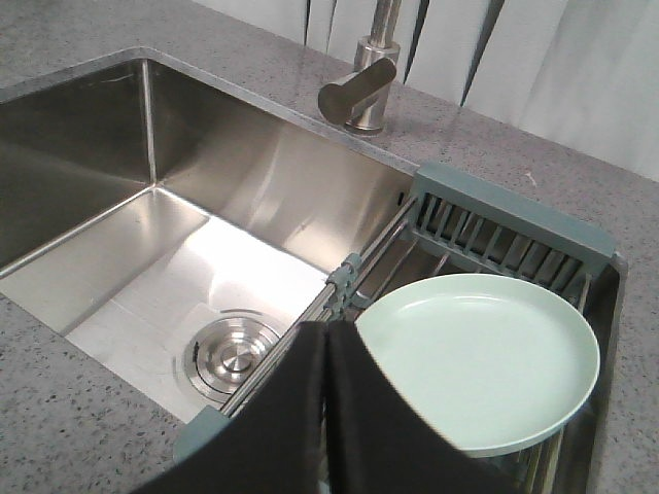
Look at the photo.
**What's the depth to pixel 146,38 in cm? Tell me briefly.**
The camera's distance to pixel 146,38 comes out to 65.3 centimeters.

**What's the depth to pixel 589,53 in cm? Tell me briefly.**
The camera's distance to pixel 589,53 comes out to 55.3 centimeters.

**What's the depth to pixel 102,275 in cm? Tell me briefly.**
The camera's distance to pixel 102,275 comes out to 60.9 centimeters.

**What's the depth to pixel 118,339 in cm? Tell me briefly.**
The camera's distance to pixel 118,339 comes out to 55.1 centimeters.

